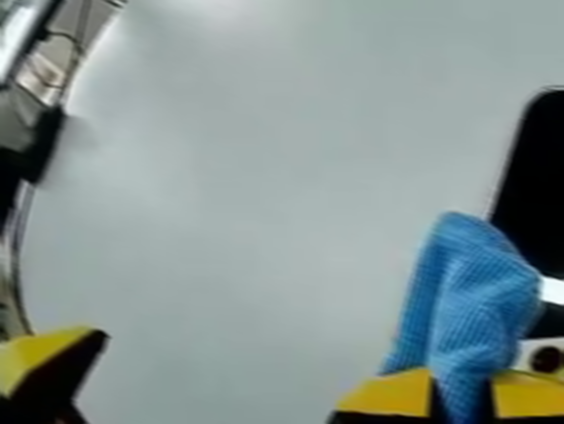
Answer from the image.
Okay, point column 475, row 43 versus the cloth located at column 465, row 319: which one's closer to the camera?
The cloth located at column 465, row 319.
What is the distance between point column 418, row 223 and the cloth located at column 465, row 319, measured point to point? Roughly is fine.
7 centimetres.
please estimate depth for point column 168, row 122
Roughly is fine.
29 centimetres.
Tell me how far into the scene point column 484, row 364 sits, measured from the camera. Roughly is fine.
9 centimetres.
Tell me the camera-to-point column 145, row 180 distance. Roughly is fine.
28 centimetres.
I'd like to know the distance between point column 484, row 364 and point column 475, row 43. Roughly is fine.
15 centimetres.
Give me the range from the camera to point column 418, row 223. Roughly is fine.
16 centimetres.
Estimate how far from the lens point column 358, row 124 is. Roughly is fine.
19 centimetres.
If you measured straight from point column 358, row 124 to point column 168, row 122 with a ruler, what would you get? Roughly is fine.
16 centimetres.
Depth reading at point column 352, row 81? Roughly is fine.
20 centimetres.
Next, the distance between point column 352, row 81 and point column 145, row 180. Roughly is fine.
16 centimetres.
